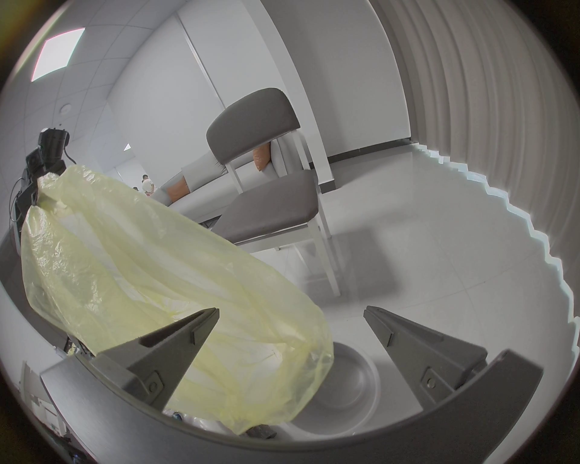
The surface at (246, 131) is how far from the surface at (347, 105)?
Looks like 1.50 metres.
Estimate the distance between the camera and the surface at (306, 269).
The surface at (306, 269) sits about 0.80 metres away.
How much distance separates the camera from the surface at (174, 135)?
It's 1.74 metres away.
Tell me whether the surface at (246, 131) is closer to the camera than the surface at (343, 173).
yep
